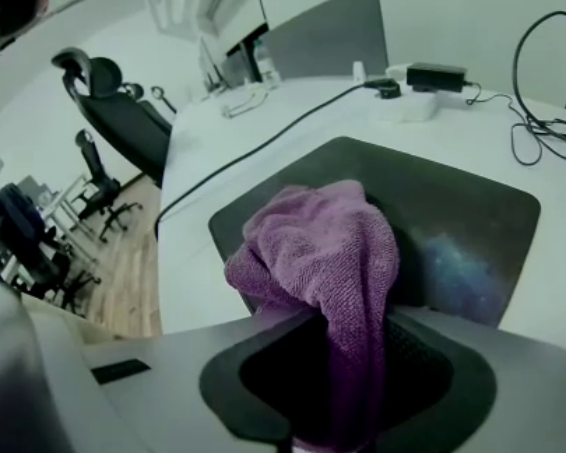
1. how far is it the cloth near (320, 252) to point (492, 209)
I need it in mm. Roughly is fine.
133 mm.
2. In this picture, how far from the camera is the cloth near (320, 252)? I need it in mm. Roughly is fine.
107 mm.
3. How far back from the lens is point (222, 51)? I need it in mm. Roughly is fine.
2413 mm.
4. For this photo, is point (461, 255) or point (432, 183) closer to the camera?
Point (461, 255).
